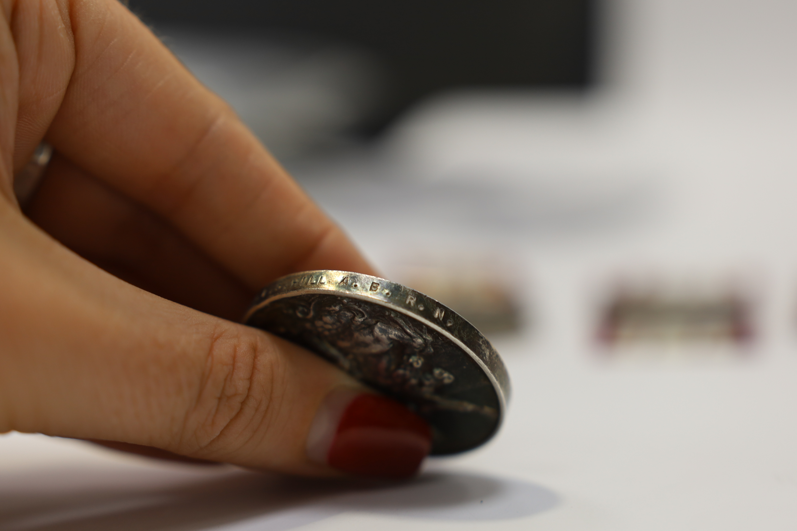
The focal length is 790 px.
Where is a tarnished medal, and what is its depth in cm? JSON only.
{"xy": [395, 349], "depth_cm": 9.8}
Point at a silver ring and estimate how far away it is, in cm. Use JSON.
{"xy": [32, 174], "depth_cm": 11.9}
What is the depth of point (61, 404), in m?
0.085
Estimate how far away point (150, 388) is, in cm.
8.8
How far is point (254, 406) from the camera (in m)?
0.096
